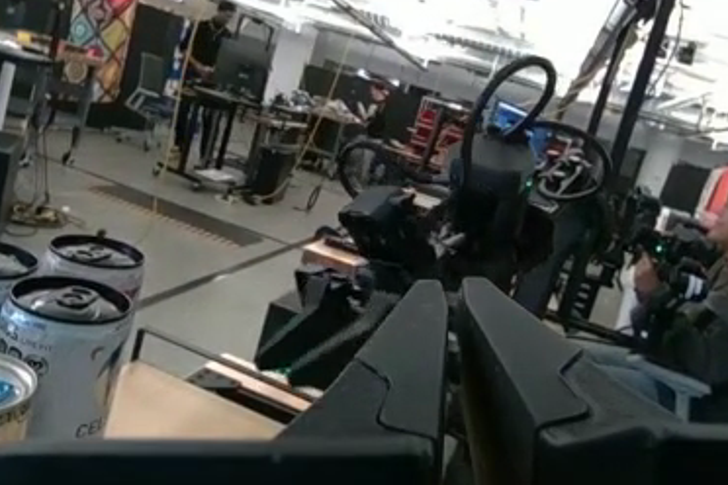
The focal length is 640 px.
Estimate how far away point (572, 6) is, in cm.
512.3
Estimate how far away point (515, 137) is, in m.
0.469
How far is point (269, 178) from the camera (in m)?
5.688
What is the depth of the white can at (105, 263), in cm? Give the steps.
Real size ~ 5.5 cm
Endpoints: (50, 247), (144, 275)
Apparent size = sqrt((144 - 50)**2 + (275 - 247)**2) = 98 px
Depth = focal length * real size / apparent size = 640 * 5.5 / 98 = 35.9 cm
